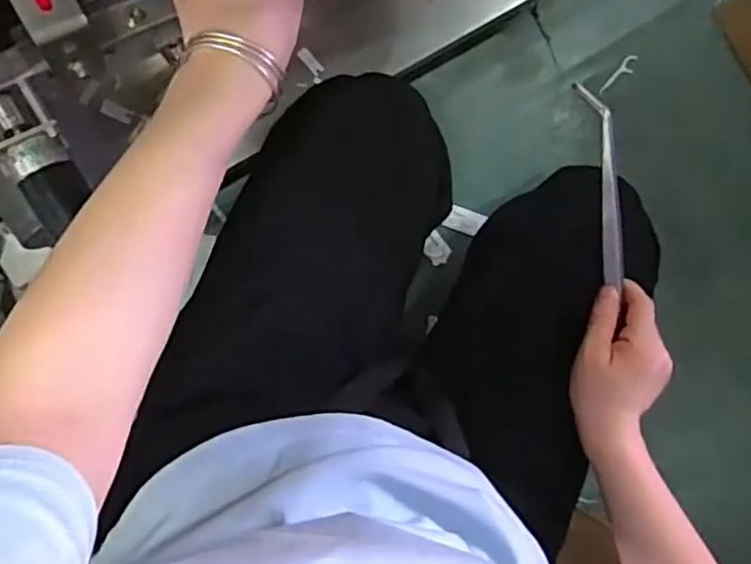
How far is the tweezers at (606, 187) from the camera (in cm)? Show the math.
Opposite edges: (587, 88), (619, 292)
True span across the view ≈ 16.1 cm
Apparent span = √((619 − 587)² + (292 − 88)²) = 206 px
Focal length ≈ 660 px
Distance from the camera = focal length × true span / apparent span = 660 × 16.1 / 206 = 51.6 cm
